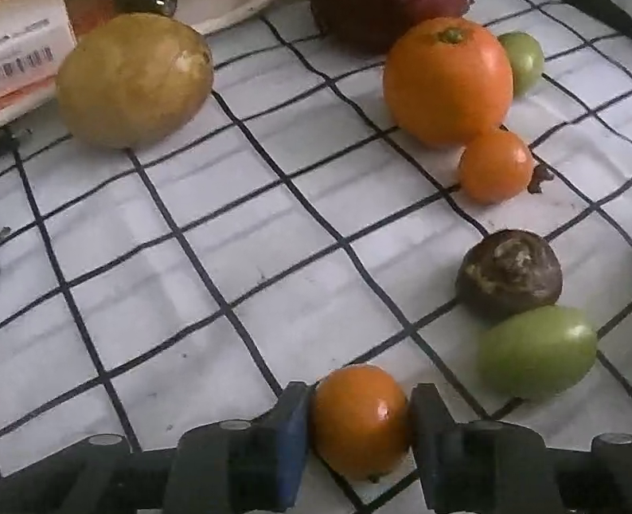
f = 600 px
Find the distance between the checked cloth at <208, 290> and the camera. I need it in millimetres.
197
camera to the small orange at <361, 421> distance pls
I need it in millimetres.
136
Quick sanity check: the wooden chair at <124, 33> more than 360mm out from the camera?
Not in this picture
